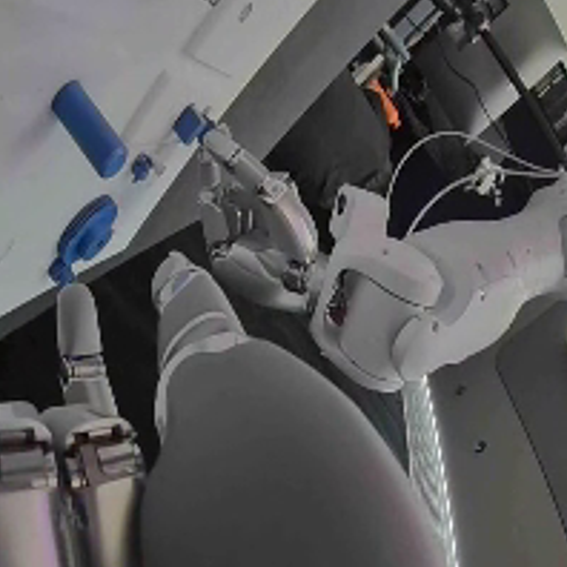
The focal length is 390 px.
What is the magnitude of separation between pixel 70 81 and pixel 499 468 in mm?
2682

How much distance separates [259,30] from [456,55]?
5.270 ft

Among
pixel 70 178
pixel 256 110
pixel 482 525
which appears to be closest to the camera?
pixel 70 178

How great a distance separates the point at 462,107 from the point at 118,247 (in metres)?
1.595

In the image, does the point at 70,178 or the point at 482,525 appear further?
the point at 482,525

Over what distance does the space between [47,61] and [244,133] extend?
0.456 metres

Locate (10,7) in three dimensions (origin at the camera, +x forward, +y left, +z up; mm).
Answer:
(98, 85, 80)

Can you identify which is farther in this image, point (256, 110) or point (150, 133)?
point (256, 110)

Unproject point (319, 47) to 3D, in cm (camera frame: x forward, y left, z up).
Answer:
(53.0, -6.1, 26.8)

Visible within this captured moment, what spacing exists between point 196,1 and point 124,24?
56 millimetres

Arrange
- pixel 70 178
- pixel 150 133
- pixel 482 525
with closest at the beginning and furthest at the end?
1. pixel 70 178
2. pixel 150 133
3. pixel 482 525

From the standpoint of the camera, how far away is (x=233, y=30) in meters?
0.256

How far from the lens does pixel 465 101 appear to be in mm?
1554

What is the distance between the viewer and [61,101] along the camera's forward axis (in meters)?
0.140

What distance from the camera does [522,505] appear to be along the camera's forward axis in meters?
1.945

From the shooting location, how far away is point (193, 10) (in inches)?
8.16

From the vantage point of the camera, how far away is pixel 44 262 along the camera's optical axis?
10.60 inches

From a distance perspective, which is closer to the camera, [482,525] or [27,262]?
[27,262]

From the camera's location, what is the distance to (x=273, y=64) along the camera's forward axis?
43.4cm

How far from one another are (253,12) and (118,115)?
114 mm

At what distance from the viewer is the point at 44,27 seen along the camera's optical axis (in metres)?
0.114

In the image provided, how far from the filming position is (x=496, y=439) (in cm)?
229.7

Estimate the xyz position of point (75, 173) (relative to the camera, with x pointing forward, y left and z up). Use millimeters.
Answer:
(213, 124, 59)
